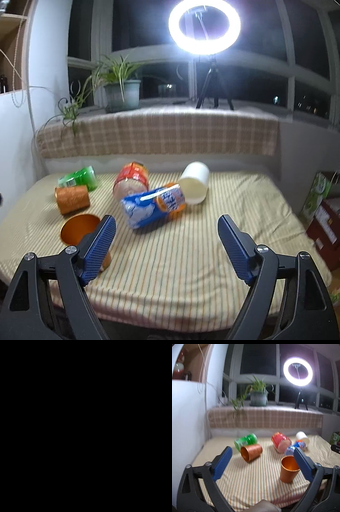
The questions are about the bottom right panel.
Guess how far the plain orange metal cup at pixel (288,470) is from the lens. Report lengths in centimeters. 18.6 centimeters
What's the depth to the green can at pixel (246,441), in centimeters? 40.3 centimeters
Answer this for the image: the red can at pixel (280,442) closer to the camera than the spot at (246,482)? No
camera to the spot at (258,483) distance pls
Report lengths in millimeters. 225 millimeters
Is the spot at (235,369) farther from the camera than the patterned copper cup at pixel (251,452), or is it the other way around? The spot at (235,369)
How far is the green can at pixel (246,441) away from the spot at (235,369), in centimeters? 118.4 centimeters
